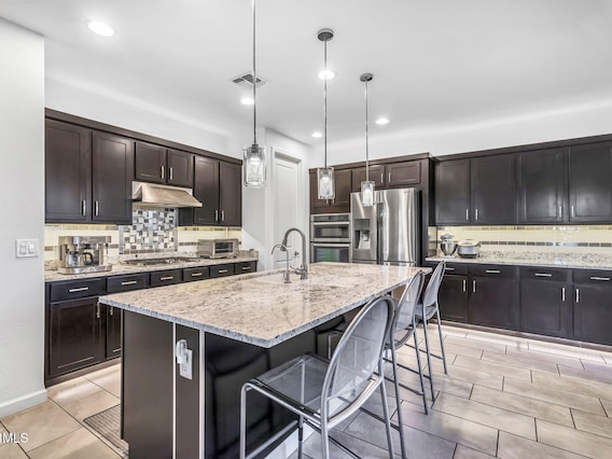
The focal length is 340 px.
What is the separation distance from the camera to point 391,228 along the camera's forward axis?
472 centimetres

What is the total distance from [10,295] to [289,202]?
370 centimetres

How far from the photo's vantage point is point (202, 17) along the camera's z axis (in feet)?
7.60

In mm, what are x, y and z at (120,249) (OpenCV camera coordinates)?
(-2115, 226, 3773)

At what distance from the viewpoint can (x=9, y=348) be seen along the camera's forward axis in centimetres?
225

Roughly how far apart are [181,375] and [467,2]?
108 inches

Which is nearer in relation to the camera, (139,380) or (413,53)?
(139,380)

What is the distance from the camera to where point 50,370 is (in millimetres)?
2590

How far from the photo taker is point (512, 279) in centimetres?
402

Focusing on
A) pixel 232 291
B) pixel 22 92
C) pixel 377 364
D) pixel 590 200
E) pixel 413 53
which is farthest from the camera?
pixel 590 200

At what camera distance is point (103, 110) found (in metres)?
3.61

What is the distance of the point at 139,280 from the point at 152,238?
102cm

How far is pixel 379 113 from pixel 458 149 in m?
1.42

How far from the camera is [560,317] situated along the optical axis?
12.4ft

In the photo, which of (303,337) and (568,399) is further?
(568,399)

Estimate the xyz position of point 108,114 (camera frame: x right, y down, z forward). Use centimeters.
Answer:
(-217, -126, 364)

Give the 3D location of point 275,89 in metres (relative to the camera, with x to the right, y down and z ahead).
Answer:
(-0.32, -1.45, 3.51)

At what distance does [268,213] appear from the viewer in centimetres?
479

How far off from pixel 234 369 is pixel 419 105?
359 cm

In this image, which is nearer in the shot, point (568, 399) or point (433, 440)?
point (433, 440)

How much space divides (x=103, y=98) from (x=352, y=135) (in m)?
3.34

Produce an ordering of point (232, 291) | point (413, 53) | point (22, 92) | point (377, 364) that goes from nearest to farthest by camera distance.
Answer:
1. point (377, 364)
2. point (232, 291)
3. point (22, 92)
4. point (413, 53)

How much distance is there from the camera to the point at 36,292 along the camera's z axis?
2.39 m
